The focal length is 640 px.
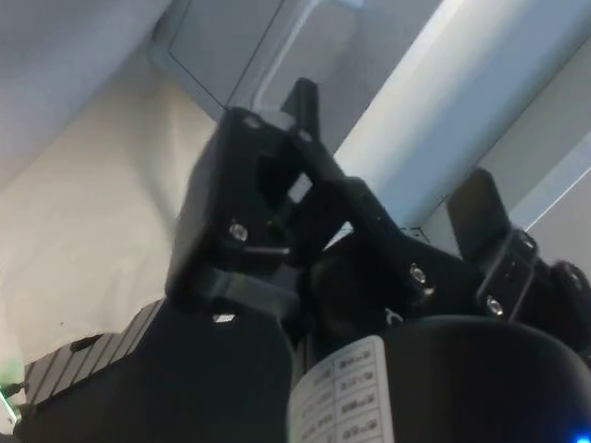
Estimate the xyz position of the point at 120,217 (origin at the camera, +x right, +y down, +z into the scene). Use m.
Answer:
(-0.209, -0.004, 0.776)

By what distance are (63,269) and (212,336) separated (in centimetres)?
53.1

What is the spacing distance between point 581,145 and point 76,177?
468 mm

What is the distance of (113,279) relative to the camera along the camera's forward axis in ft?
2.91

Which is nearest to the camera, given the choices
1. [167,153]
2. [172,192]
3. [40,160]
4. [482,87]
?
[482,87]

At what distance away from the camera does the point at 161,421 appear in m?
1.15

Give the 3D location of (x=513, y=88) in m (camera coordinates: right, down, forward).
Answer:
(0.140, -0.085, 0.417)

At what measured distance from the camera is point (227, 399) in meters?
1.20

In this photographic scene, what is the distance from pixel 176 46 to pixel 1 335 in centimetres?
37.3

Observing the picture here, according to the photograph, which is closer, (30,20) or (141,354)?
(30,20)

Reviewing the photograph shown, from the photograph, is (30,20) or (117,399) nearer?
(30,20)

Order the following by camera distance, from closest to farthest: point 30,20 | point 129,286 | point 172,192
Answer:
point 30,20 → point 172,192 → point 129,286

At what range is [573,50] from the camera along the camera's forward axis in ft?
1.29

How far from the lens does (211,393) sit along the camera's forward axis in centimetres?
120.1

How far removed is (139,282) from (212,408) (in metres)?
0.35

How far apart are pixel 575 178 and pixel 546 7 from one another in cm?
10.5

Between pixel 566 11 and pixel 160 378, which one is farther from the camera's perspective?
pixel 160 378

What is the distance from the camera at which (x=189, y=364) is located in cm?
122.2

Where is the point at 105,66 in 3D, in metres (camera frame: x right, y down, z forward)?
(-0.153, -0.125, 0.528)

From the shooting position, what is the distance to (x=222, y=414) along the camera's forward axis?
3.872ft

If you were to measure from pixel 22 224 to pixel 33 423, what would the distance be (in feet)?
1.80

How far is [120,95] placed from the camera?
1.974 ft

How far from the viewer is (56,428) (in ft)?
3.53
